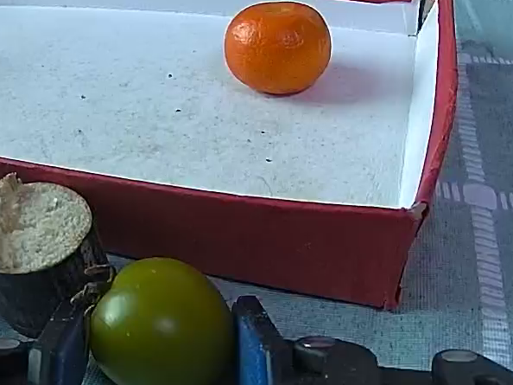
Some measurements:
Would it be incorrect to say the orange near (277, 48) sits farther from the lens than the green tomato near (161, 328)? no
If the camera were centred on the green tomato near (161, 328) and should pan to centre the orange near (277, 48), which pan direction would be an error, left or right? left
